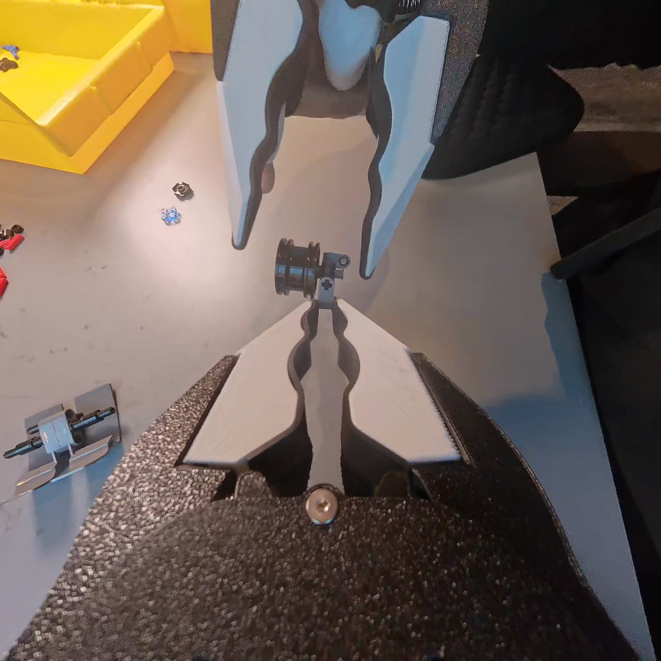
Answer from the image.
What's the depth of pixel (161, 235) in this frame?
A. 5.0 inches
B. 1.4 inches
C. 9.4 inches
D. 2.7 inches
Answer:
C.
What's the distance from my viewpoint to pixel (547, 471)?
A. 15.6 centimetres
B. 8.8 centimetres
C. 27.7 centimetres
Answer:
A.
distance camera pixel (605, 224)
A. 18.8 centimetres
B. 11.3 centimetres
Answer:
A.
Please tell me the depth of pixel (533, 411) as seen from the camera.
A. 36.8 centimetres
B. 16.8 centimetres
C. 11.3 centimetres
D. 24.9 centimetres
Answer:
B.
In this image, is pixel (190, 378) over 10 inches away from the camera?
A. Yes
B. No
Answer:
B.
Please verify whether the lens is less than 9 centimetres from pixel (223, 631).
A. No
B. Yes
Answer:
B.
